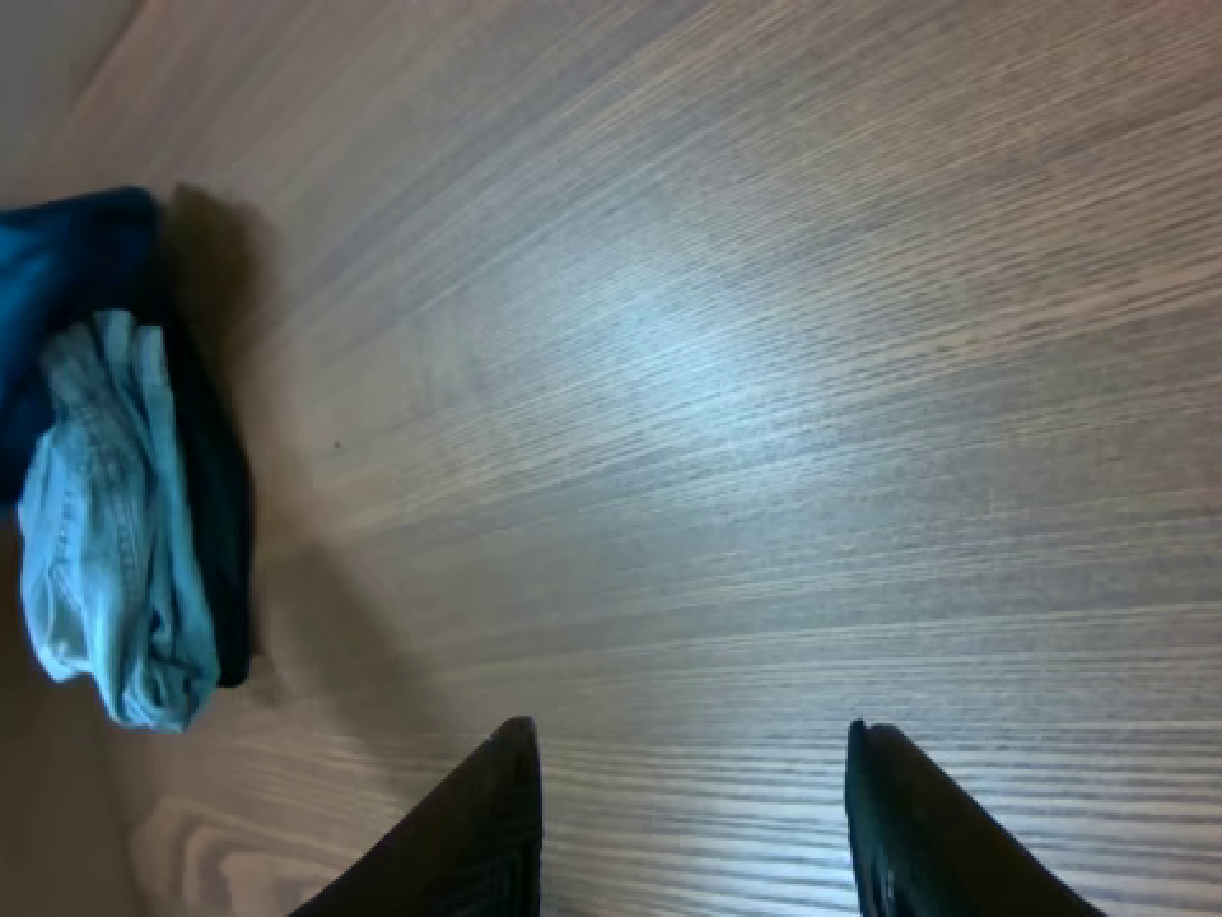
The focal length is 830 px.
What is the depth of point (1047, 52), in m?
0.239
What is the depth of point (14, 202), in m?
0.722
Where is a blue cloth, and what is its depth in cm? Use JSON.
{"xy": [113, 589], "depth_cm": 51.3}
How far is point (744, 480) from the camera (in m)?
0.319
